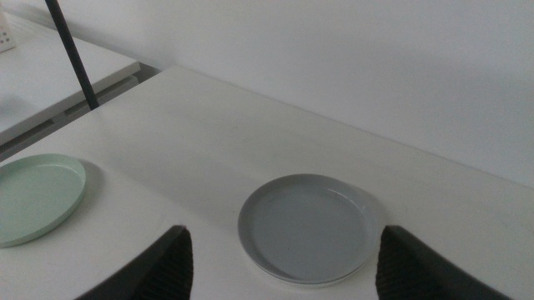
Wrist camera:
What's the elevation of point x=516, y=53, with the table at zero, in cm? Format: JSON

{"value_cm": 17.8}

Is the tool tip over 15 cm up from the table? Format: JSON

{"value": true}

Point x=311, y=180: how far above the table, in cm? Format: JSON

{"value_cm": 1.6}

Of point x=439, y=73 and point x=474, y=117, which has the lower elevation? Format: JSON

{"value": "point x=474, y=117"}

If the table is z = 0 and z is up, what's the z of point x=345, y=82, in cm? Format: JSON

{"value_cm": 7.0}

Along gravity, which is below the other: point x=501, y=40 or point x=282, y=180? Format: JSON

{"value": "point x=282, y=180"}

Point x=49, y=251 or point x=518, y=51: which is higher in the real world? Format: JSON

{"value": "point x=518, y=51"}

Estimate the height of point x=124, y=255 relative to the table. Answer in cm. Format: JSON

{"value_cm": 0.0}

